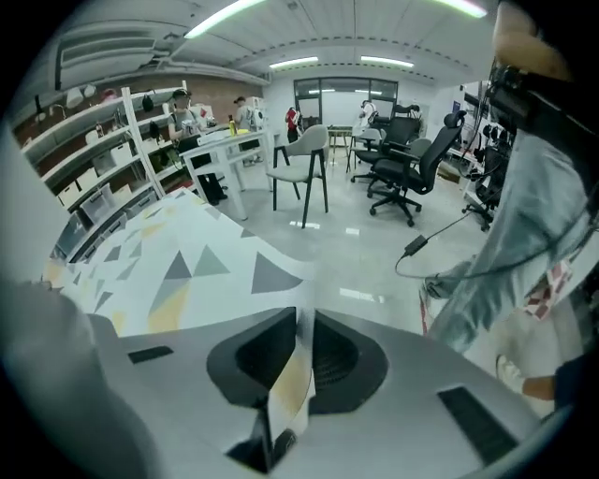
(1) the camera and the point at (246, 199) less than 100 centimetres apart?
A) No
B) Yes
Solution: A)
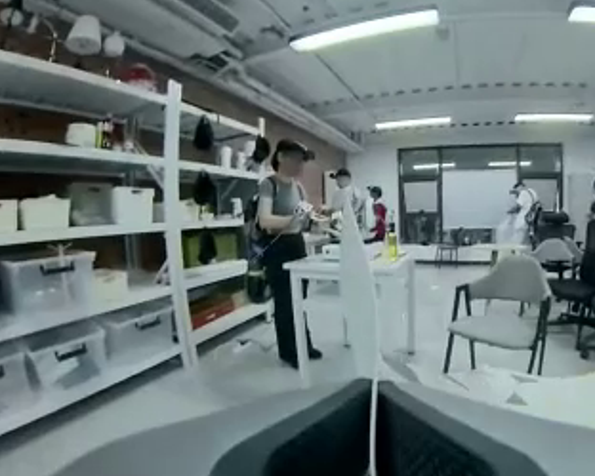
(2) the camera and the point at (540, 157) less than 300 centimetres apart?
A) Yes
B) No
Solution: B)
